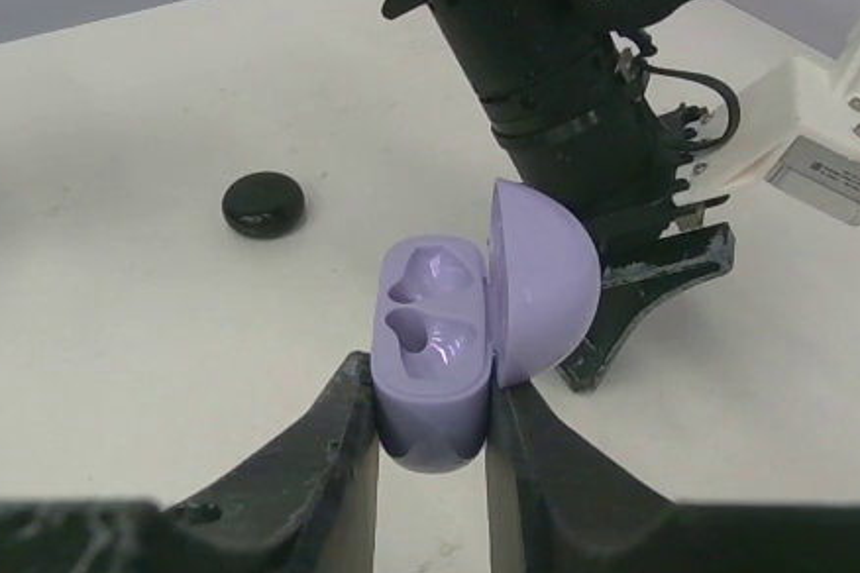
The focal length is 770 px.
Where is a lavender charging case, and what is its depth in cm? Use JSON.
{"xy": [464, 324], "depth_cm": 13.2}
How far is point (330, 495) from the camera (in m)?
0.082
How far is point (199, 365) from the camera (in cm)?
39.0
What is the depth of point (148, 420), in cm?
36.5
